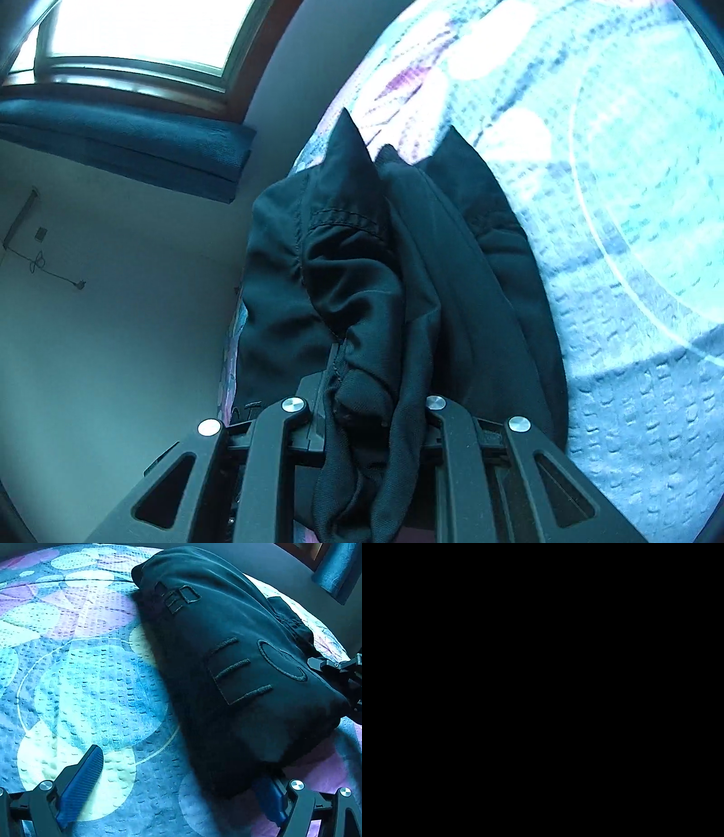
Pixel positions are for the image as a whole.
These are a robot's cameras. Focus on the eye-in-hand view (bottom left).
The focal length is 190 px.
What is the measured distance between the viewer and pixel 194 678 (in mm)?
122

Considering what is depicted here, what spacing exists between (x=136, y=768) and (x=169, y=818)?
0.127 ft

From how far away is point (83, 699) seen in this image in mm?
134

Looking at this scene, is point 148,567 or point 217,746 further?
point 148,567

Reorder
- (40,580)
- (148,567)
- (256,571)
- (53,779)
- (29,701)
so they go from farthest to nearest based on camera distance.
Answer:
(256,571) → (40,580) → (148,567) → (29,701) → (53,779)

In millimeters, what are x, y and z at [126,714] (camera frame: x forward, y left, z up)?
(138, 40, -18)

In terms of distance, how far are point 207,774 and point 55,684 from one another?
0.137 metres

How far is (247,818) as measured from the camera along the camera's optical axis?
0.105 metres

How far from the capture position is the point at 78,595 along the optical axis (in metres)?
0.229

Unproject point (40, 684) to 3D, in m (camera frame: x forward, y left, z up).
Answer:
(0.127, 0.115, 0.006)

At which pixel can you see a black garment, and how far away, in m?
(227,668), 0.102 m

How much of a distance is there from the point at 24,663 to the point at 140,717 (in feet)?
0.400

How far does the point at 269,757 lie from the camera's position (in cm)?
8.4

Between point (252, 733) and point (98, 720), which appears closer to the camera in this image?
point (252, 733)

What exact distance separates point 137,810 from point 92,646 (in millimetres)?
153

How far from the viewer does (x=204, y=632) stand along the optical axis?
4.64 inches

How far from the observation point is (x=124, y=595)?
0.260 m

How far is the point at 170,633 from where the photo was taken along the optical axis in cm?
14.6

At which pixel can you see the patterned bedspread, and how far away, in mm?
(63,680), 137 mm
